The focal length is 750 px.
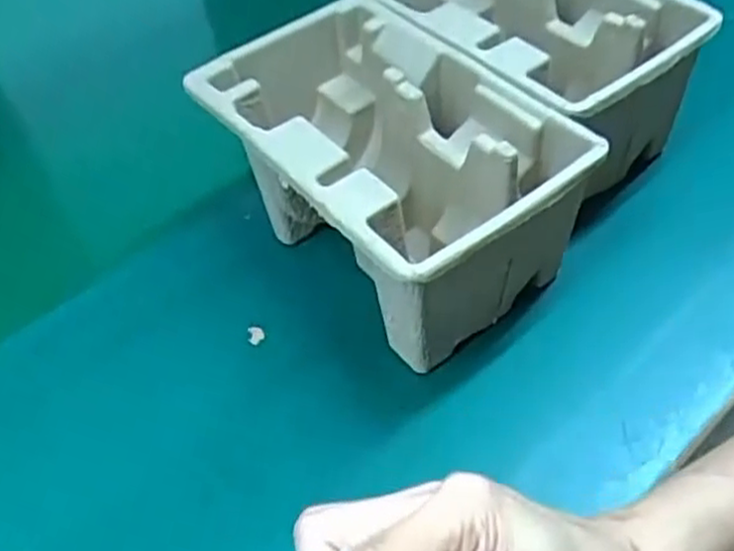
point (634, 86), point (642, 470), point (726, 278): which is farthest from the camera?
point (726, 278)

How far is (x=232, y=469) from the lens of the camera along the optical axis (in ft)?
1.365

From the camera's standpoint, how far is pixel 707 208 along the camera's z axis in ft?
1.720

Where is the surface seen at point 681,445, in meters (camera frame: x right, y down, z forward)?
(0.169, 0.091, 0.399)

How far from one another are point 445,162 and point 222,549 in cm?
24.8

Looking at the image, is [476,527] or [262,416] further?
[262,416]

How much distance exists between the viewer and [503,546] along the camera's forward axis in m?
0.238

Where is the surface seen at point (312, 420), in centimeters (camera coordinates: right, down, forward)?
(-3.1, 8.2, 42.6)

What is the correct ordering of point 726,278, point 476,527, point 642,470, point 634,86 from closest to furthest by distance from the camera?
point 476,527 < point 642,470 < point 634,86 < point 726,278

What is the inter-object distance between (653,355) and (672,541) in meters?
0.191

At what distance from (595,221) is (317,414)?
0.232m

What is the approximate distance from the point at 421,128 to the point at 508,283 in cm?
10.9

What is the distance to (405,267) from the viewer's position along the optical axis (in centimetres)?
35.4

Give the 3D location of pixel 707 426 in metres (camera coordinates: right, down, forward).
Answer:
(0.187, 0.083, 0.407)

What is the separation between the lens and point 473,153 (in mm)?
422

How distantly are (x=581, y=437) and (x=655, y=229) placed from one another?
175 mm

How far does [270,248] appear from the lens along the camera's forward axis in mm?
518

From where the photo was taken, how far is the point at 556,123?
41.3 centimetres

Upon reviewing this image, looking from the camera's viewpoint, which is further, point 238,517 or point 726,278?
point 726,278

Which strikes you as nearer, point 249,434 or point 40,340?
point 249,434

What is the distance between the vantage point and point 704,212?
0.521 m

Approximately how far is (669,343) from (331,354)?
204 mm

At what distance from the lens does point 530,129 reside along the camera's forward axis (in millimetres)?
424
